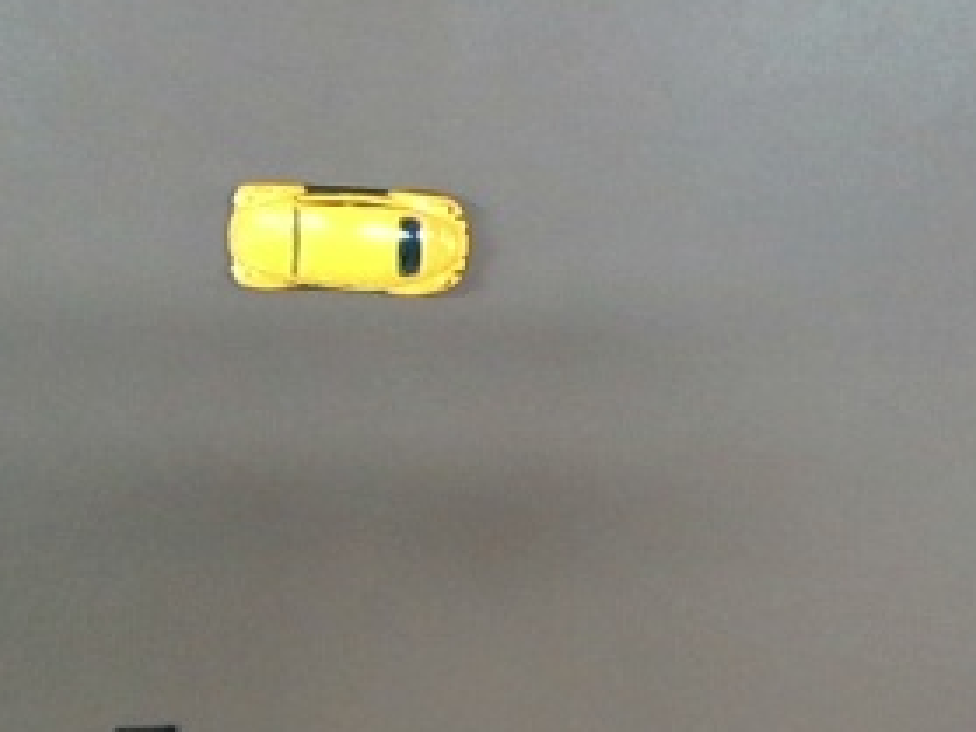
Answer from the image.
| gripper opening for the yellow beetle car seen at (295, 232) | 4.4 centimeters |
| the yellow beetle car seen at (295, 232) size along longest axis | 10.3 centimeters |
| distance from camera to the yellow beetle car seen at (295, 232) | 58.3 centimeters |
